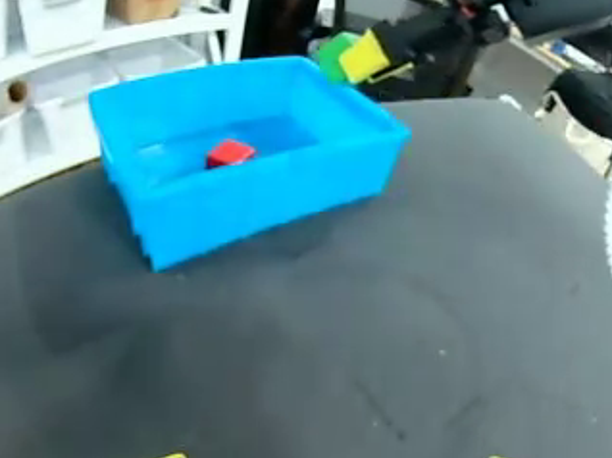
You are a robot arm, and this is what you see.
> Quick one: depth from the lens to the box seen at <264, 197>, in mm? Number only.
288
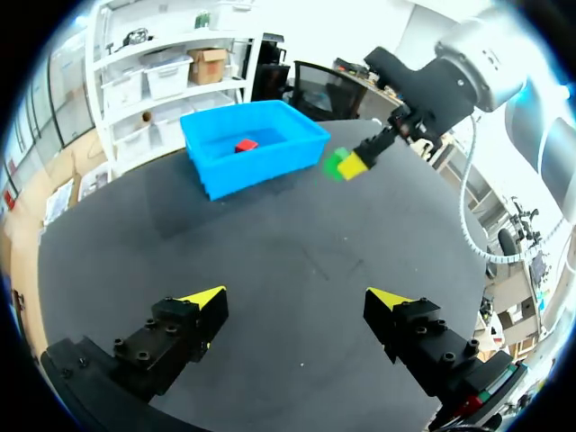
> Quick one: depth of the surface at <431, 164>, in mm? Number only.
1904
